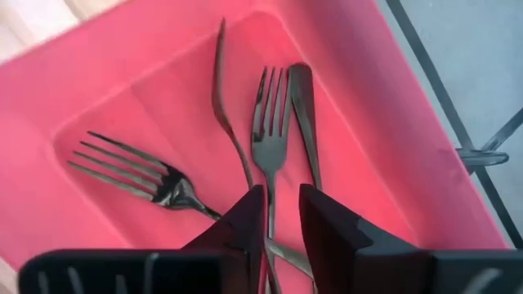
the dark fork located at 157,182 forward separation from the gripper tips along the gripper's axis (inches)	2.0
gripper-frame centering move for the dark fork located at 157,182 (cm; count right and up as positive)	[-7.4, -2.2]
